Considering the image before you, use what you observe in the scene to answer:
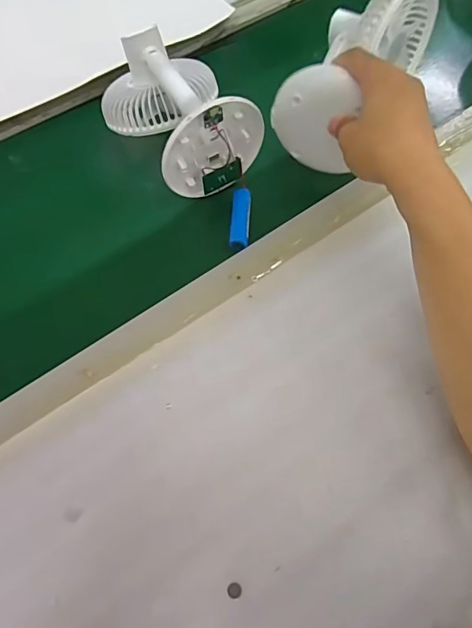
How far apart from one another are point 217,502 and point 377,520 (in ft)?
0.379

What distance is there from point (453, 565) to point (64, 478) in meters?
0.282

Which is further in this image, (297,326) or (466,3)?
(466,3)

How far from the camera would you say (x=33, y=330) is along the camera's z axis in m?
0.514

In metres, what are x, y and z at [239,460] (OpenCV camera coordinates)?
(0.003, 0.112, 0.355)

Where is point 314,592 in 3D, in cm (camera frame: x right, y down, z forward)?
(5.3, 18.8, 31.1)

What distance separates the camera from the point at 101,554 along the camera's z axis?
1.076 ft

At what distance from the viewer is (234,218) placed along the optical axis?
1.515 ft

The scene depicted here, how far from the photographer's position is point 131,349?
15.83 inches

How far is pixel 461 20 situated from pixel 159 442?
75.6 cm

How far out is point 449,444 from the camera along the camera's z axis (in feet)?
1.189

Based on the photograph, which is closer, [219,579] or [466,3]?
[219,579]

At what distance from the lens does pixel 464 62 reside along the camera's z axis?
2.155 ft

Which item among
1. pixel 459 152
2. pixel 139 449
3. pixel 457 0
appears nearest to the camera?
pixel 139 449

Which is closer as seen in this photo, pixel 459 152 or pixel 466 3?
pixel 459 152

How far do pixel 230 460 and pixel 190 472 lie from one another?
32 mm

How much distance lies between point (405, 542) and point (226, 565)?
12.6 cm

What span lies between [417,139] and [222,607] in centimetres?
34.8

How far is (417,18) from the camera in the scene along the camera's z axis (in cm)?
50.5

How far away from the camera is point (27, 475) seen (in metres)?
0.332

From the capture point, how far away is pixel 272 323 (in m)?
0.408

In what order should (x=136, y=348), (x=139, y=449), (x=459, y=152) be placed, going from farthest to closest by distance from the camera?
(x=459, y=152) > (x=136, y=348) > (x=139, y=449)

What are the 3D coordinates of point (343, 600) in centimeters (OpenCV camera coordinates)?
(7.2, 19.2, 30.9)
